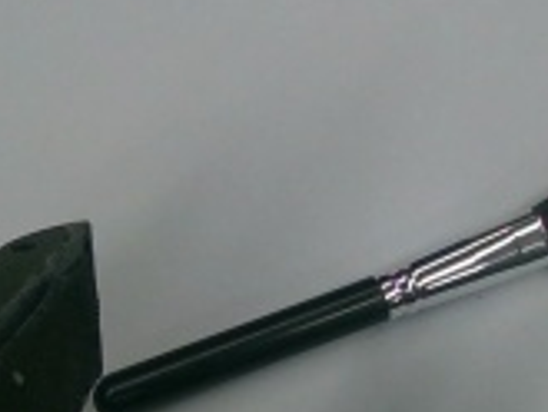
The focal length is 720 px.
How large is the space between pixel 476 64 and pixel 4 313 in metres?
0.181

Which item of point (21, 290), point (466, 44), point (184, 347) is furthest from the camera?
point (466, 44)

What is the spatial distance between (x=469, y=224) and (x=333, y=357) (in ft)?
0.174

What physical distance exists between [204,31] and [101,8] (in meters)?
0.037

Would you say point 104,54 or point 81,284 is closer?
point 81,284

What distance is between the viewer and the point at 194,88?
226mm

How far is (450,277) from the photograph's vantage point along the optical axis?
183 millimetres

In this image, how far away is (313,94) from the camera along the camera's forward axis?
0.221 metres

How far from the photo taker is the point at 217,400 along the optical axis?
0.178m

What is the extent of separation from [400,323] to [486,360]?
0.91 inches

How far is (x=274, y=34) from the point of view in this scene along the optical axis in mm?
233

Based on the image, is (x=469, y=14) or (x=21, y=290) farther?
(x=469, y=14)

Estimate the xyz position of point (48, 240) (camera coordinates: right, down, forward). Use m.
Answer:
(-0.028, 0.004, 0.090)

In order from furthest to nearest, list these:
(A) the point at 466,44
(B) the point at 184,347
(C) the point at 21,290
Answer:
(A) the point at 466,44 > (B) the point at 184,347 > (C) the point at 21,290

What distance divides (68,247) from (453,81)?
6.24 inches

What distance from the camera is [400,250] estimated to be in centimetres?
19.4

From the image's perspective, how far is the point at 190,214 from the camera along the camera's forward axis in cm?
20.5

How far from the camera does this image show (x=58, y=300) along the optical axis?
3.27 inches

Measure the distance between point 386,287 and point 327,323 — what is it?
0.018 meters

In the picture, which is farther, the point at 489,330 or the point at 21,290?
the point at 489,330

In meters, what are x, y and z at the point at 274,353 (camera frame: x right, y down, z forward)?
(0.000, 0.036, 0.177)

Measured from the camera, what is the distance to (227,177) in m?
0.209

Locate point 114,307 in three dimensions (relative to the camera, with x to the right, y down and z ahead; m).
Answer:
(-0.042, 0.027, 0.193)
